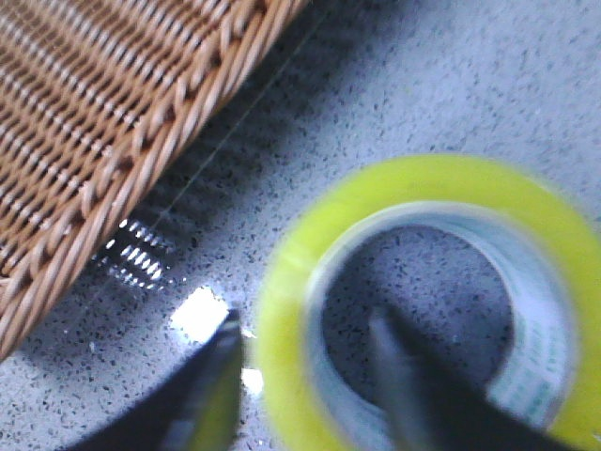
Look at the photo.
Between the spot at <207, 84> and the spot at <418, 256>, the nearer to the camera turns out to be the spot at <207, 84>.
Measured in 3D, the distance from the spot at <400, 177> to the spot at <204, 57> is seven centimetres.
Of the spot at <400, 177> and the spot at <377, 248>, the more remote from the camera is the spot at <377, 248>.
